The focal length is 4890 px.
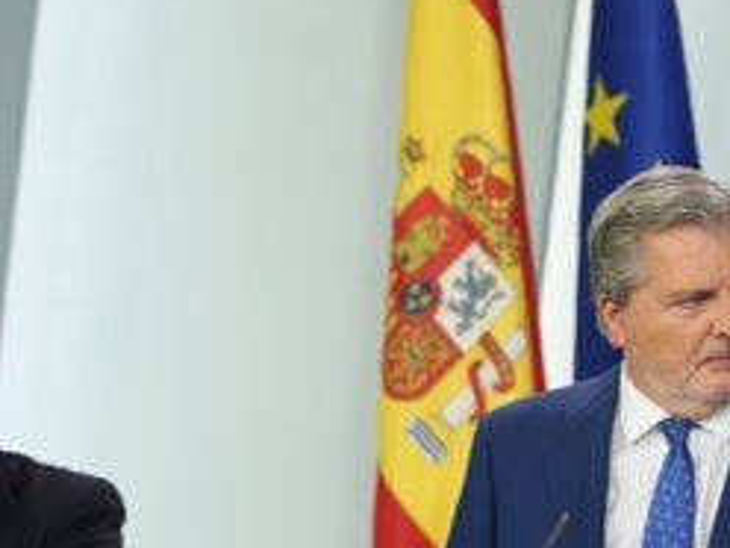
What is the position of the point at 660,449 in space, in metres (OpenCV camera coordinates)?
(0.40, 0.23, 6.54)

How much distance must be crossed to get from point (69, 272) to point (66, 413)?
0.89 ft

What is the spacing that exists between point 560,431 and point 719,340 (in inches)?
11.2

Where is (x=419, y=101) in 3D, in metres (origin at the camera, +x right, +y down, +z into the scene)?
(0.10, -0.31, 8.81)

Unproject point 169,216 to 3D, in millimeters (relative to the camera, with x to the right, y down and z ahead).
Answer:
(-376, -111, 9435)

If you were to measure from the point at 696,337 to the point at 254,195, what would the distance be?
10.1 ft

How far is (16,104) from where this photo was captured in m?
9.11

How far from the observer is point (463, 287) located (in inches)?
340

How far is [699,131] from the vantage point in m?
9.33

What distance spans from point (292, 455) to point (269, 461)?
0.05 m

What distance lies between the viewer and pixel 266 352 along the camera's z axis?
9.40 m

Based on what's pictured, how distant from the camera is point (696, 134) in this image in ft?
29.8

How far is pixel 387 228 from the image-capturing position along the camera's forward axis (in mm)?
9375

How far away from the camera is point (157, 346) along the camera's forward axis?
9431mm

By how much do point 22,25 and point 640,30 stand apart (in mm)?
1186

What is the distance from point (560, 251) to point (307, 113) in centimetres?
58

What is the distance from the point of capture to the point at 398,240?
28.6ft

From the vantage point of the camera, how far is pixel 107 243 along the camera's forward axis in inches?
372
